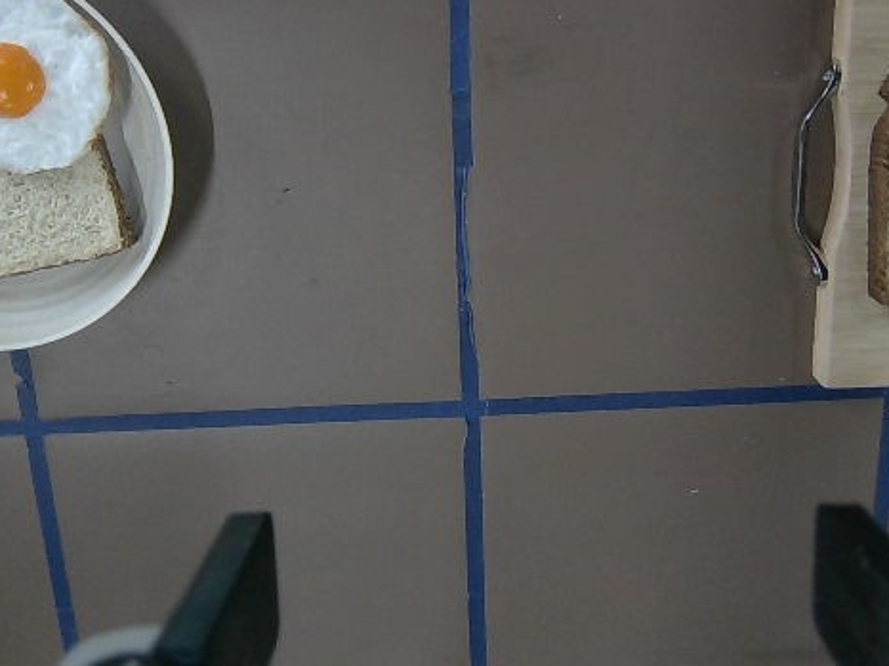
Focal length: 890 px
Relative to the gripper, where exactly is the fried egg: left/right, above/below, ahead/behind in cm? Use signs: + is right and down and forward. [-22.8, -9.8, +25.6]
Which way should the end effector shift to line up with the plate located at (35, 308), left or right? left
I need the approach-axis distance from the fingertips to the plate located at (35, 308). Measure in cm. 29.1
